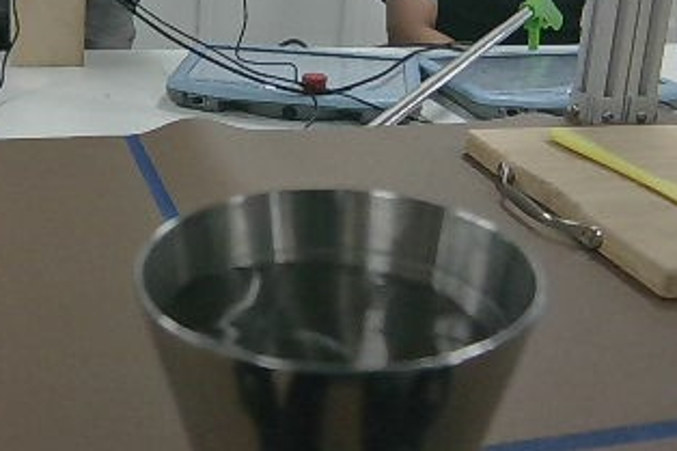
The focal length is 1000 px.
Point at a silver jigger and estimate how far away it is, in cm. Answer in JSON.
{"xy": [341, 331], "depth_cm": 14.6}
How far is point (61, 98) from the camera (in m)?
1.182
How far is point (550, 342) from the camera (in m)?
0.473
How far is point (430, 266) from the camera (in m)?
0.146
